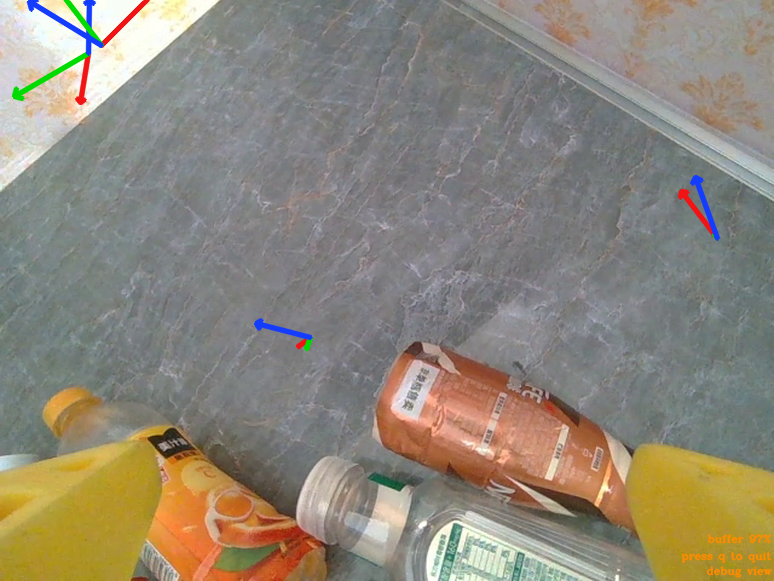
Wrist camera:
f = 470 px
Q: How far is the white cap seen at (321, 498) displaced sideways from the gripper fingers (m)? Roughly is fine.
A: left 0.04
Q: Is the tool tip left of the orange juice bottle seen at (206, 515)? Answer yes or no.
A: no
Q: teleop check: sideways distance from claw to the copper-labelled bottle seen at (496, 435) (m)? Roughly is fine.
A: right 0.05
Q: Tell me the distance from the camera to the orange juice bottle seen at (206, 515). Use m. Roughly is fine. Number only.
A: 0.24
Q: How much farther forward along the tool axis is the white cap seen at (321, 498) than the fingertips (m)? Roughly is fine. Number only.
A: 0.10
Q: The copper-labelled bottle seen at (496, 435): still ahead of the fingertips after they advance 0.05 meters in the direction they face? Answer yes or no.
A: yes
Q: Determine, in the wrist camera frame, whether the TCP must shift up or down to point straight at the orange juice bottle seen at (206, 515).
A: down
